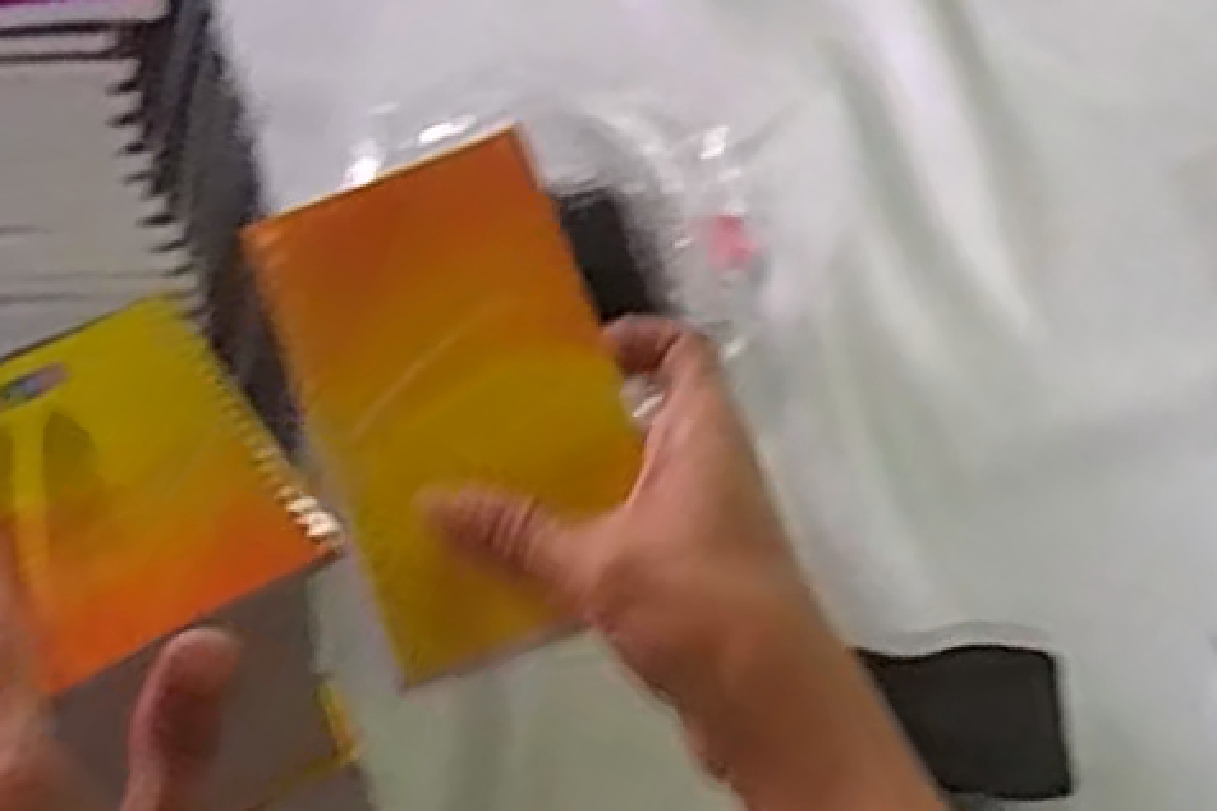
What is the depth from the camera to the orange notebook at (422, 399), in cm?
40.9
